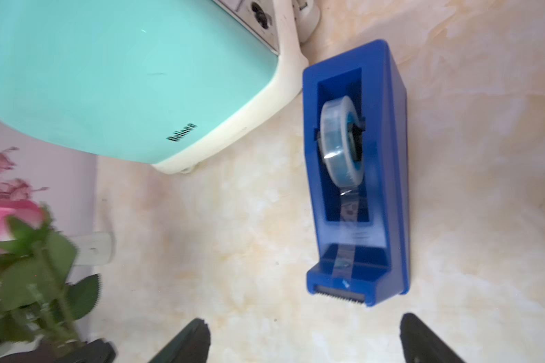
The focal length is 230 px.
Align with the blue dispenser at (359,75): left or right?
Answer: right
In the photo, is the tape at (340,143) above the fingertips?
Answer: yes
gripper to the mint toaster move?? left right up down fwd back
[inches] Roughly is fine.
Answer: left: 5, up: 3 and forward: 5
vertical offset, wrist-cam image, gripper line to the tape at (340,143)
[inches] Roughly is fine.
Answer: up: 2
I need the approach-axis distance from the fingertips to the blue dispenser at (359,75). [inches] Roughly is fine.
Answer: 4
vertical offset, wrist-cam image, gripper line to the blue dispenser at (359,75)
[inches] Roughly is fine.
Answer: up: 3
